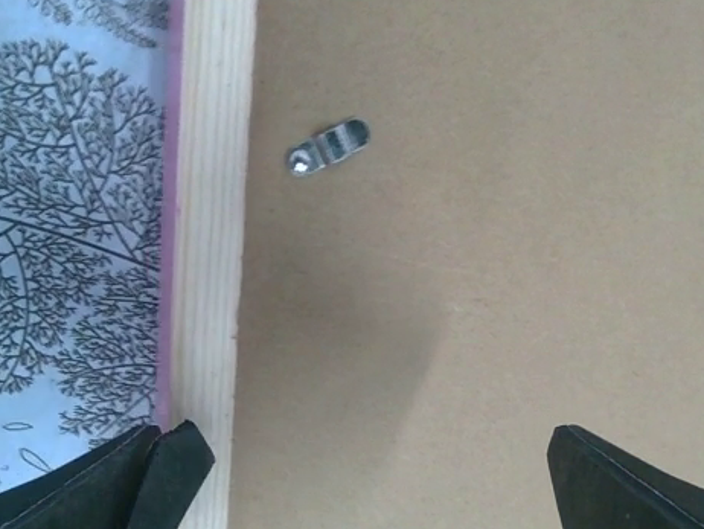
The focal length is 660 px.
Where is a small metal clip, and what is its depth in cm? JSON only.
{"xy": [322, 151], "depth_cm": 16.9}
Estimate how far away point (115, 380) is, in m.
0.163
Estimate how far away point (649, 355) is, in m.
0.239
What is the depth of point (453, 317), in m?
0.199
